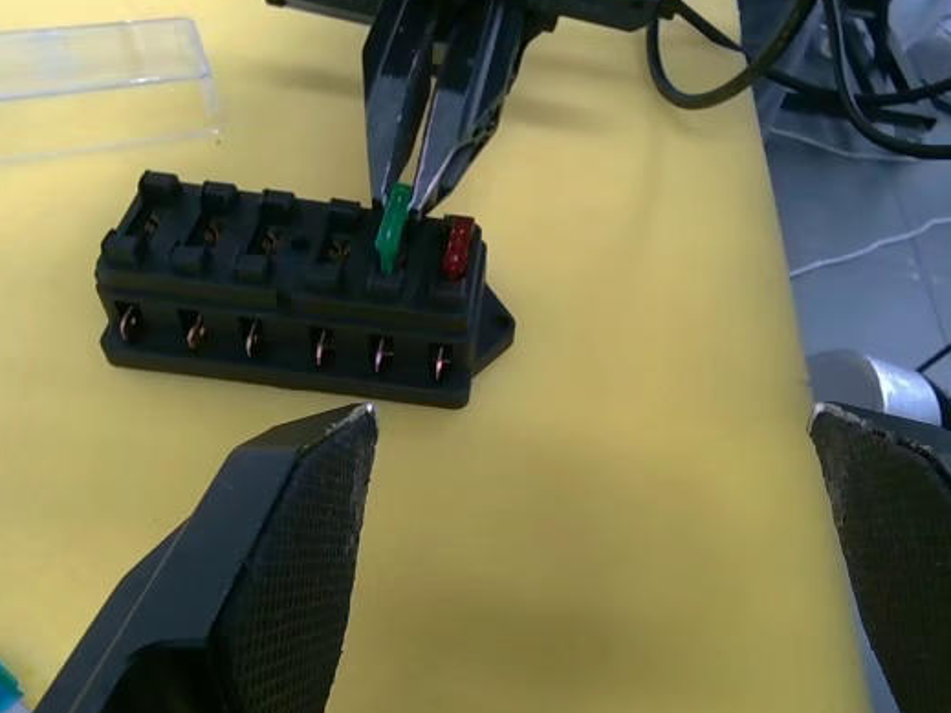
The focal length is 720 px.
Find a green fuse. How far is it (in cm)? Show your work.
Location: (389, 224)
Endpoints: (381, 271), (403, 182)
Size in the image = sqrt((403 - 381)^2 + (271 - 182)^2) = 92 px
True size ≈ 2.2 cm
Distance from the camera = focal length * true size / size in the image = 720 * 2.2 / 92 = 17.2 cm
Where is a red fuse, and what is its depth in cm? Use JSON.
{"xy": [457, 248], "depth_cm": 17.4}
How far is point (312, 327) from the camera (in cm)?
17.5
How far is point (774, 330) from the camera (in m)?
0.22
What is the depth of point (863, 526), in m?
0.09
